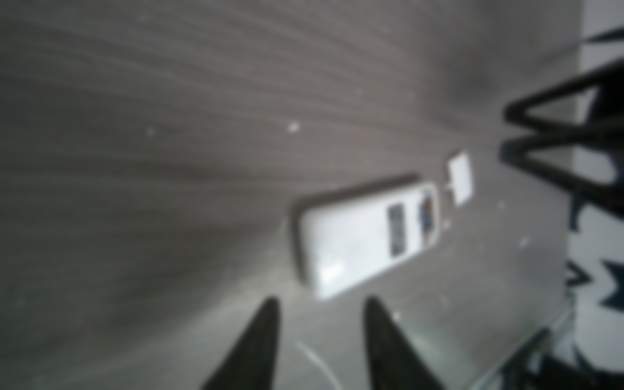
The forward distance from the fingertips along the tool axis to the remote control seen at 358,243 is 5.2 centimetres.
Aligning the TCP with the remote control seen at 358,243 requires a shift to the right.
